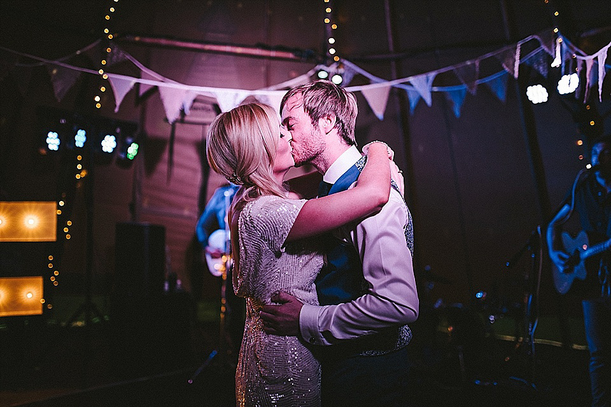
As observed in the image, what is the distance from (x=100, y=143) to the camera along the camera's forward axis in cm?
431

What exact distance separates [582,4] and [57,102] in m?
6.46

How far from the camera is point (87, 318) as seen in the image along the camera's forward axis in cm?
353

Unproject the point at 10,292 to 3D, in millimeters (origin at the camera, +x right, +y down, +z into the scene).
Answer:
(-2378, 721, 3268)

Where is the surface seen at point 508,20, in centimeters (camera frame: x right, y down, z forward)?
(270, -244, 538)

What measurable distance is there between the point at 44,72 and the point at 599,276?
627 cm

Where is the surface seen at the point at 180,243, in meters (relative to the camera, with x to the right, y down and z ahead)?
(-1.74, 0.56, 5.64)

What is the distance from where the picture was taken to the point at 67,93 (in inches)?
208

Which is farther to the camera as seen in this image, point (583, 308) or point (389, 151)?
point (583, 308)

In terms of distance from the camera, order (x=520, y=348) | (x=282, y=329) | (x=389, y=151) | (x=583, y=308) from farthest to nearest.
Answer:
1. (x=520, y=348)
2. (x=583, y=308)
3. (x=389, y=151)
4. (x=282, y=329)

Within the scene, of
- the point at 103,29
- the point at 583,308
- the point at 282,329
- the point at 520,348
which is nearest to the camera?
the point at 282,329

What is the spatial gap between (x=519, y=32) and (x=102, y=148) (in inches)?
209

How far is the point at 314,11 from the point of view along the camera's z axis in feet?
20.0

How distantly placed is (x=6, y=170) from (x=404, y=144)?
5096mm

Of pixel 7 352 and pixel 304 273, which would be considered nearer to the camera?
pixel 304 273

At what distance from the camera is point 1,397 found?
10.6 feet

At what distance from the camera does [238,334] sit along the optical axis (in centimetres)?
393

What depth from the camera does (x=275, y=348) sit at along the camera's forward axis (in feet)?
4.12

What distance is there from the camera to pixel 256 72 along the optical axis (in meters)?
5.96

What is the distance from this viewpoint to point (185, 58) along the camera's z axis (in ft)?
18.9

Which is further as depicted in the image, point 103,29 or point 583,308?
point 103,29

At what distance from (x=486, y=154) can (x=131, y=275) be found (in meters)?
4.44

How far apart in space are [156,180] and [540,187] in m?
4.93
